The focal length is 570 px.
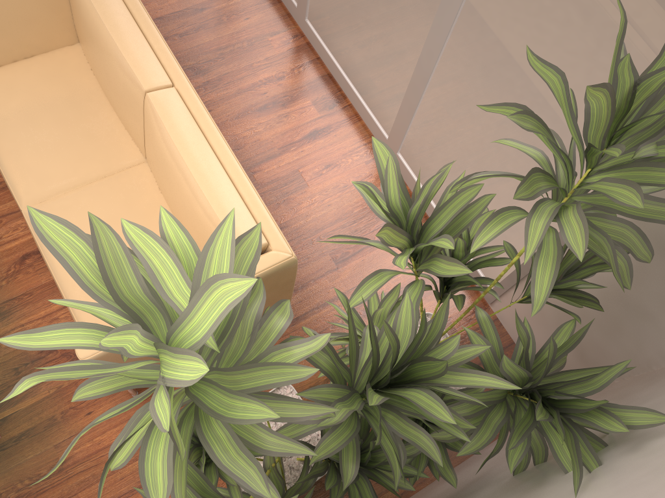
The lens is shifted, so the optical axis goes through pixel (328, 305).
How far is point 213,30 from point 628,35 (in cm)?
251

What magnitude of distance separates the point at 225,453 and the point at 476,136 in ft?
6.47

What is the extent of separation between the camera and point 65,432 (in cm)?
263

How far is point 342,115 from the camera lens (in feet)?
11.1

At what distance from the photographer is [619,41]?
1.25 meters

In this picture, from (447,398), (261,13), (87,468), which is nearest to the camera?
(447,398)

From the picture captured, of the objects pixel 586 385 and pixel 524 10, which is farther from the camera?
pixel 524 10

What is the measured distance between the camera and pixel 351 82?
329 centimetres

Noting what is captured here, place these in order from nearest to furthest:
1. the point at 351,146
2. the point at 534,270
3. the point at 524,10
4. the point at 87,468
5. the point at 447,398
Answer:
the point at 534,270 → the point at 524,10 → the point at 447,398 → the point at 87,468 → the point at 351,146

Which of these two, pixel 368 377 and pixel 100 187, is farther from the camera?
pixel 100 187

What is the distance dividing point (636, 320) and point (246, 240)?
1764 mm

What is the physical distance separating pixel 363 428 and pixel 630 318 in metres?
1.13

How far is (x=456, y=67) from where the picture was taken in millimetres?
2427

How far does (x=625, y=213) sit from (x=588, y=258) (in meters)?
0.42

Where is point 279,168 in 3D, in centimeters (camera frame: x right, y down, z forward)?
(-27, -76, 321)

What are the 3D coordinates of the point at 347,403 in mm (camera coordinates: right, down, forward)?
(52, 273, 1588)

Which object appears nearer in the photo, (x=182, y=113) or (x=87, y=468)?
(x=182, y=113)

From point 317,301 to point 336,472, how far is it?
1095 mm

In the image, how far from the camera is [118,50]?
7.67ft

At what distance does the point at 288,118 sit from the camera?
10.9 feet

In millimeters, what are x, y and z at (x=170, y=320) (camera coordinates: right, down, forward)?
(-307, 31, 1113)

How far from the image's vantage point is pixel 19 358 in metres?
2.71

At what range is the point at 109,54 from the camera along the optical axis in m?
2.39
